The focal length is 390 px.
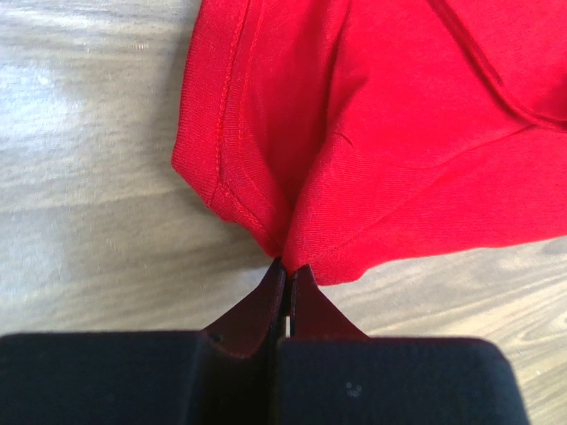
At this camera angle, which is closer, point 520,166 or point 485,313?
point 520,166

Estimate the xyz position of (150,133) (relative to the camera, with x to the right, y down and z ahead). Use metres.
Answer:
(-0.046, -0.028, 0.137)

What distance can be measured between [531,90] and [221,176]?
16.2 centimetres

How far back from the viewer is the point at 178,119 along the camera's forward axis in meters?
0.14

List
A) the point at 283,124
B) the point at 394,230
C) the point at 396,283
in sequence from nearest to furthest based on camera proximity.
the point at 283,124, the point at 394,230, the point at 396,283

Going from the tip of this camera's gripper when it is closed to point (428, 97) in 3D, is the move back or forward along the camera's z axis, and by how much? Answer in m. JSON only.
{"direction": "forward", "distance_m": 0.020}

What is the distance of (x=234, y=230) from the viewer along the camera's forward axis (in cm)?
15.8

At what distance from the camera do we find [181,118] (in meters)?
0.14

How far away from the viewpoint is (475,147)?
0.18 metres

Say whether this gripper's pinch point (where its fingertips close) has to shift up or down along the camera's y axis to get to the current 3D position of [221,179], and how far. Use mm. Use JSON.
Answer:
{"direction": "up", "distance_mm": 33}

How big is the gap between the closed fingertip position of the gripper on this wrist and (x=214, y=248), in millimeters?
34

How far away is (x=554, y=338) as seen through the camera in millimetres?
270

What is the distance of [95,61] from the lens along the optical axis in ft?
0.41

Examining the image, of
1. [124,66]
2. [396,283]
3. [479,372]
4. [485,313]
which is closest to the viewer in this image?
[479,372]

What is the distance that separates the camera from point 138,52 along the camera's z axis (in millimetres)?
129

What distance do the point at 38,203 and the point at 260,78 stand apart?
0.288 feet

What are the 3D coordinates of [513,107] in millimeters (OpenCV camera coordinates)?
(113, -51, 181)

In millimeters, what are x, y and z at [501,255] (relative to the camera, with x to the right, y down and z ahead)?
(131, 26, 221)

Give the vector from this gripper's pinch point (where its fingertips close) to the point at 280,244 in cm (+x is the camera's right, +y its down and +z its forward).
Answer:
(-0.5, -0.8, 0.7)

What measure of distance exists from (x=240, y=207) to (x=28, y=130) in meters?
0.07

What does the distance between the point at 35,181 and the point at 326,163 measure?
0.10 meters

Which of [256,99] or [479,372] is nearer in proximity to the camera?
[479,372]

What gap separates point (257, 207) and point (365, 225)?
5.0 centimetres

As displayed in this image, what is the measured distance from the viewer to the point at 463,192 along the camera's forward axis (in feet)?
0.61

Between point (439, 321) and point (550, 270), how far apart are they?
94 millimetres

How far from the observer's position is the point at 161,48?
0.13 meters

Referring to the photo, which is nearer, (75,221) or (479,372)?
(479,372)
